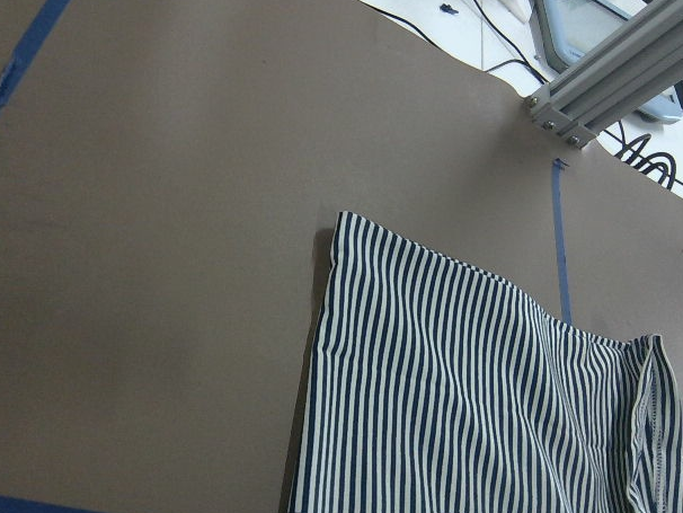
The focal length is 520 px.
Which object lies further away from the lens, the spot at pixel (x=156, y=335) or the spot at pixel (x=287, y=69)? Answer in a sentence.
For the spot at pixel (x=156, y=335) versus the spot at pixel (x=287, y=69), the deeper object is the spot at pixel (x=287, y=69).
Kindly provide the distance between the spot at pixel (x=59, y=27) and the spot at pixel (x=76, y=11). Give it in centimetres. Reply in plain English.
Straight-line distance, the spot at pixel (x=59, y=27) to the spot at pixel (x=76, y=11): 1.7 cm.
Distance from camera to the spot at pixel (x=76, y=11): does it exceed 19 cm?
yes
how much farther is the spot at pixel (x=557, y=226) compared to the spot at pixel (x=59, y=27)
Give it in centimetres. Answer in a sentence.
The camera's distance to the spot at pixel (x=557, y=226) is greater than its distance to the spot at pixel (x=59, y=27) by 15.9 cm.
